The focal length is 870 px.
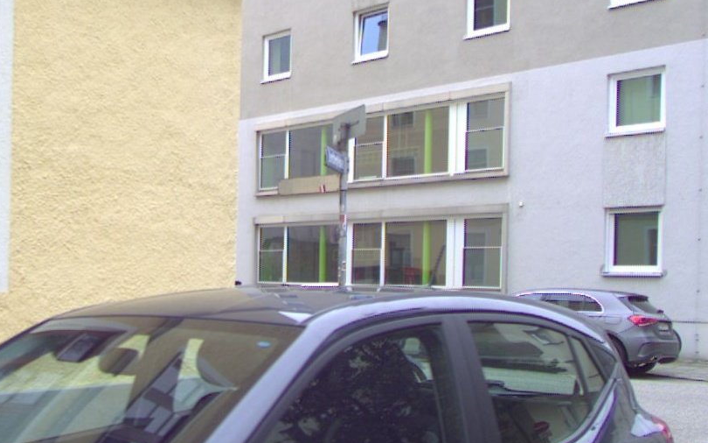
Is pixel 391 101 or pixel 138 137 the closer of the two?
pixel 138 137

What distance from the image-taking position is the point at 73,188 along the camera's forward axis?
603 cm

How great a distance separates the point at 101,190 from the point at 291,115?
1959 cm

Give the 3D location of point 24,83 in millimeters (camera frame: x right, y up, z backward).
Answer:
(-2263, 927, -5714)

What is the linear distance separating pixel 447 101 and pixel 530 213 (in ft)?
11.4

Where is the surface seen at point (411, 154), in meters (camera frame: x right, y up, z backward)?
(1.45, 1.78, -25.50)

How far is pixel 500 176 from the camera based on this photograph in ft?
71.2

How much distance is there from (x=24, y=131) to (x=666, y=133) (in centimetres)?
1620

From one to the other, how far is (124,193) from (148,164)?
32cm

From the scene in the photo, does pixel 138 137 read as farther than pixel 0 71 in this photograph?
Yes

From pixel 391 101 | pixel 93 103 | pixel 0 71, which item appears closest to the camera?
pixel 0 71

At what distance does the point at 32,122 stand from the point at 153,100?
1098 millimetres

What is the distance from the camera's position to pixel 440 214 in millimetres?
22631

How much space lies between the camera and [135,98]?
6.47m

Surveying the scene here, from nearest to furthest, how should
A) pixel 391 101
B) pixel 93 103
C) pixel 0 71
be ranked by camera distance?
pixel 0 71 → pixel 93 103 → pixel 391 101

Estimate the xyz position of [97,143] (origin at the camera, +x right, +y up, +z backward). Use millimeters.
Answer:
(-1886, 568, -6199)

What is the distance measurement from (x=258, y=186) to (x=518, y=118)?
8214 millimetres

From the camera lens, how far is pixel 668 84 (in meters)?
19.7

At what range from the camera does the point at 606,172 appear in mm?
20235

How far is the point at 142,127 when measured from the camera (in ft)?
21.5

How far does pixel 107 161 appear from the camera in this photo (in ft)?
20.5

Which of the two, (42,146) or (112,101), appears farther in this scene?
(112,101)

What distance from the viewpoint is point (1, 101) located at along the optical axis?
18.2 ft
